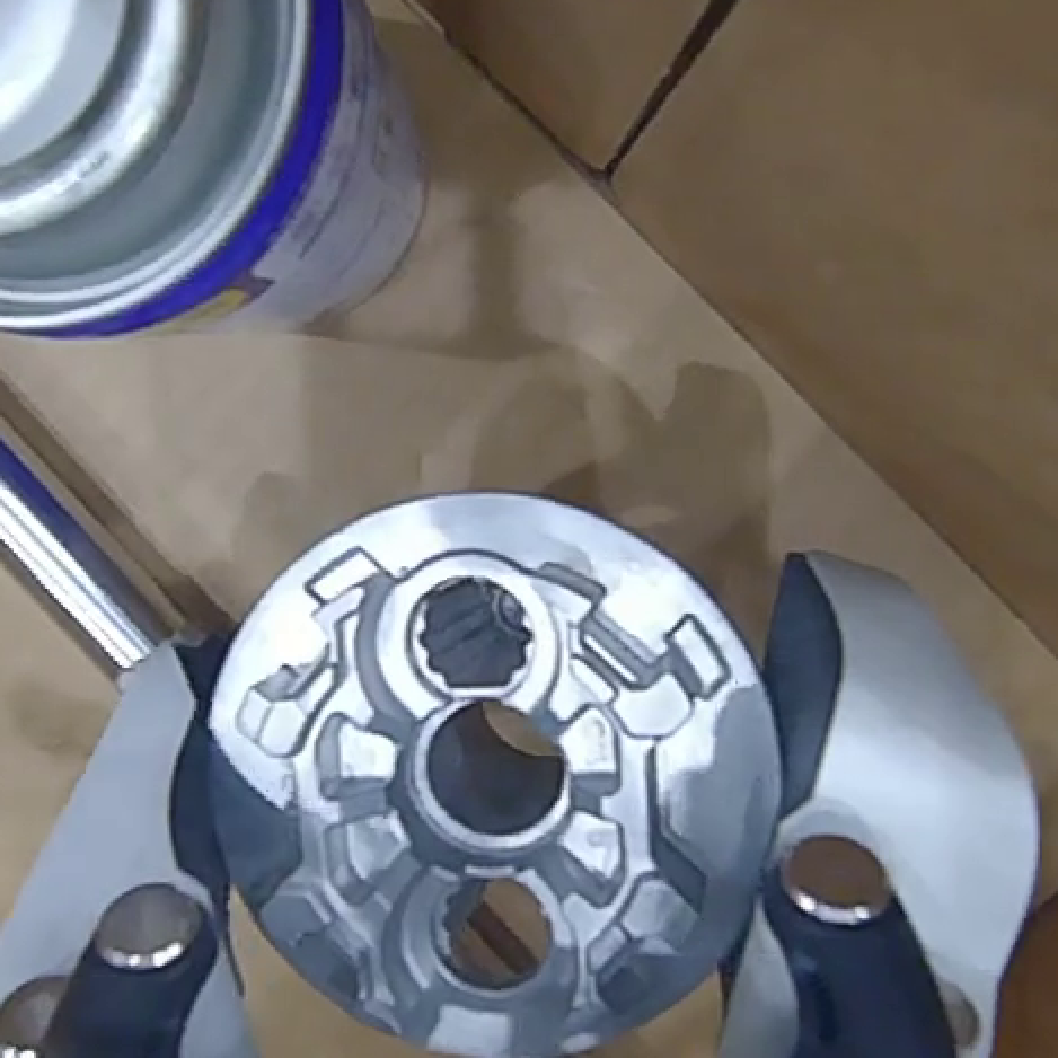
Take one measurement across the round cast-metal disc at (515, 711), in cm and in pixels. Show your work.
Actual size ~ 5.4 cm
Edge pixels: (397, 1036), (587, 515)
Size in pixels = sqrt((587 - 397)**2 + (1036 - 515)**2) = 555 px
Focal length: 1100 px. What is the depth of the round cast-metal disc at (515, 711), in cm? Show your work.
Distance = focal length * actual size / size in pixels = 1100 * 5.4 / 555 = 10.7 cm
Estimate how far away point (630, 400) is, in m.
0.175
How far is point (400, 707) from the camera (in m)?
0.107
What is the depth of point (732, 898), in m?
0.106
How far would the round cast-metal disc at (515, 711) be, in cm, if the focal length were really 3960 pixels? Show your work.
Distance = focal length * actual size / size in pixels = 3960 * 5.4 / 555 = 38.5 cm
